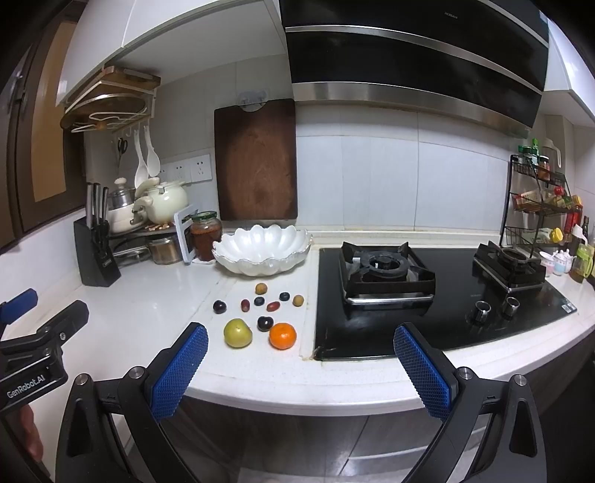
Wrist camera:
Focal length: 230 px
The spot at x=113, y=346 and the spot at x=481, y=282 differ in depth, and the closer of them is the spot at x=113, y=346.
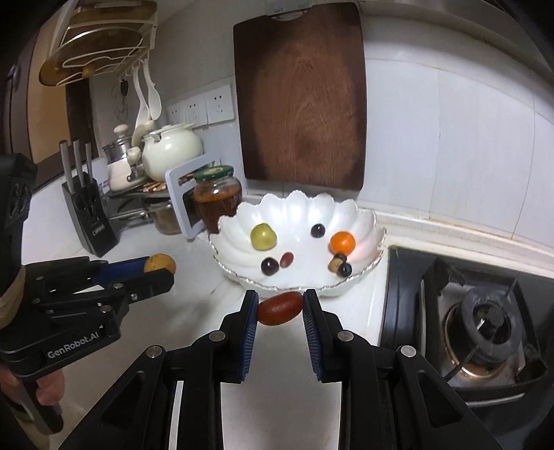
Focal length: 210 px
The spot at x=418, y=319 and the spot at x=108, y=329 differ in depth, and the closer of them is the spot at x=108, y=329.
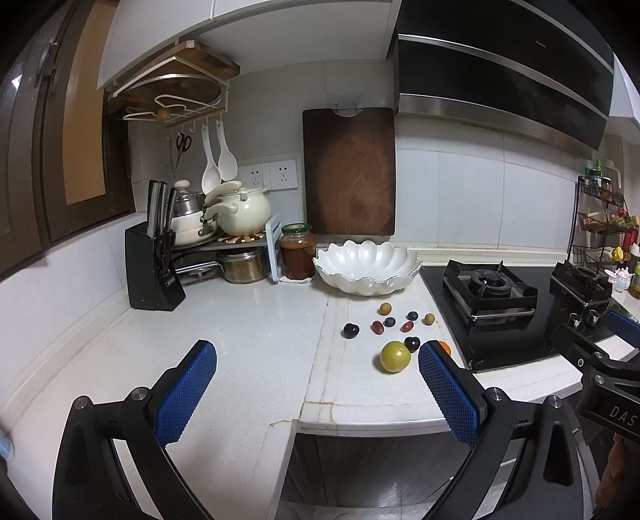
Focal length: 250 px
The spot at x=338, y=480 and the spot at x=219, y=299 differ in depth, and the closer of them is the spot at x=338, y=480.
